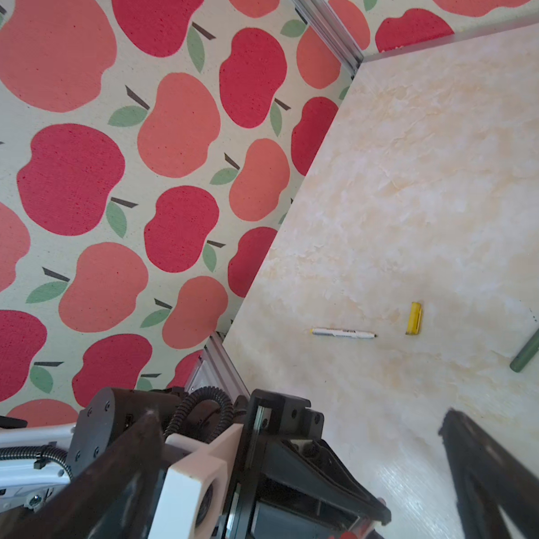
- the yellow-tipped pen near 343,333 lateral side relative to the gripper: right
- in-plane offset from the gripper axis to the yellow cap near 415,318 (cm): 15.0 to the right; 15.4 down
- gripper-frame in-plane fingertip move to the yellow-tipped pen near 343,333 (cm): 6.6 to the right; 21.9 down
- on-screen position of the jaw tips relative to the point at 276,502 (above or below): above
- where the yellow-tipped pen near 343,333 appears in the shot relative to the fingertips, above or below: above
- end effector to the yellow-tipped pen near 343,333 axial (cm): 31.5
